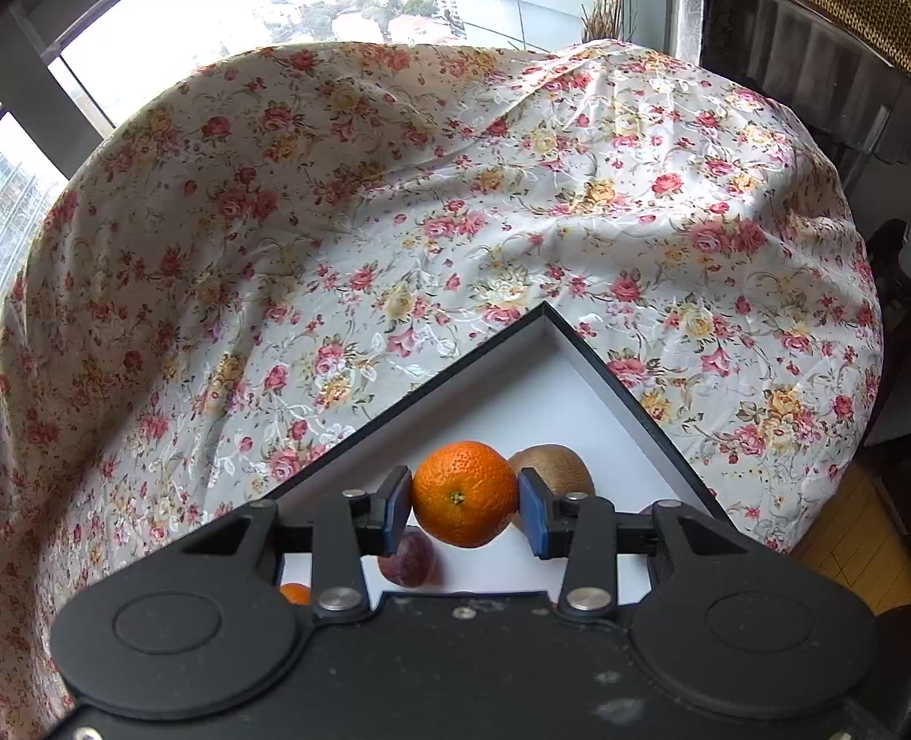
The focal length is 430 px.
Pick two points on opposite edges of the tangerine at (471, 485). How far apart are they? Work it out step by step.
True size ≈ 3.4 cm
Edge pixels: (427, 531), (501, 456)
Size in the image = √((501 - 427)² + (531 - 456)²) = 105 px
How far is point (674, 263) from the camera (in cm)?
28.5
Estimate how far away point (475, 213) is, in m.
0.36
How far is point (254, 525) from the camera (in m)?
0.07
